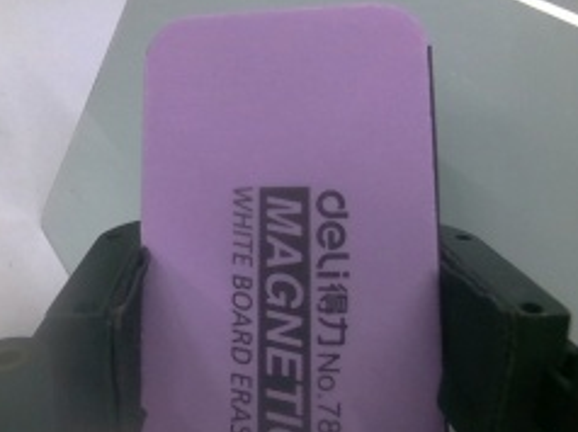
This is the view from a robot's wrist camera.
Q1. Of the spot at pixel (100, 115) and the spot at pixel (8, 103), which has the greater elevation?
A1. It's the spot at pixel (100, 115).

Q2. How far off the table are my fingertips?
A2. I'd estimate 10.3 cm.

